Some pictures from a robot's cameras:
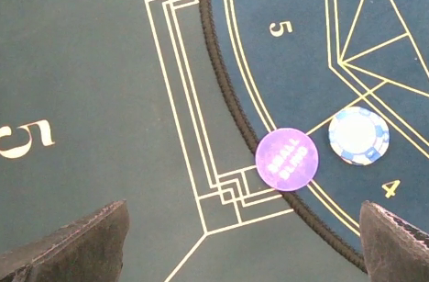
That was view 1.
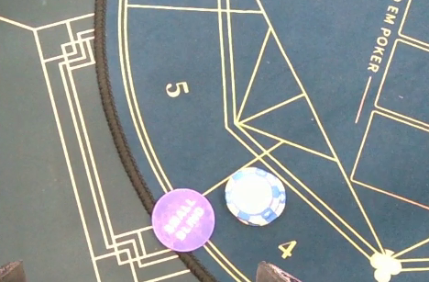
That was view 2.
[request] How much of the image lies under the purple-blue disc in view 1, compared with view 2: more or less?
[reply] more
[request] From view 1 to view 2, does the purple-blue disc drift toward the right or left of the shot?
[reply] left
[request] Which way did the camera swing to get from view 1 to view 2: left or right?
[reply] right
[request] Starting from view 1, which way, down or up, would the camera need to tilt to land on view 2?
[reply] up
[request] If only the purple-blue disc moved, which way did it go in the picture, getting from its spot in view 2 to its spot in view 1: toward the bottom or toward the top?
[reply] toward the top
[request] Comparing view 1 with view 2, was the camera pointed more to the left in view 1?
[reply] yes
